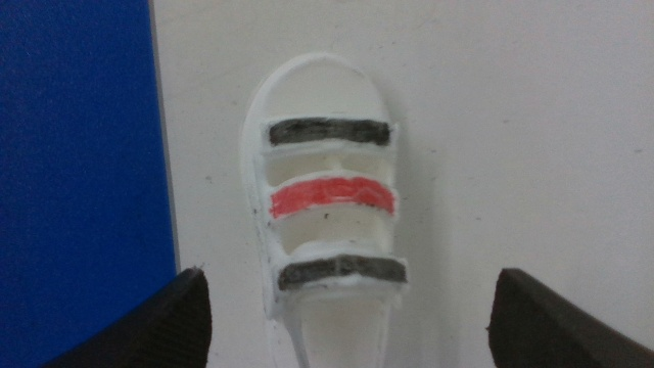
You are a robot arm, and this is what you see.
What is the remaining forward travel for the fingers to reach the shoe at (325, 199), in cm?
about 3.7 centimetres
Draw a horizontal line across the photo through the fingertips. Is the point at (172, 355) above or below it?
below
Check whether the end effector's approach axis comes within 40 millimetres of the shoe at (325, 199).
yes
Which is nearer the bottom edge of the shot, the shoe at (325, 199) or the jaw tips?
the jaw tips
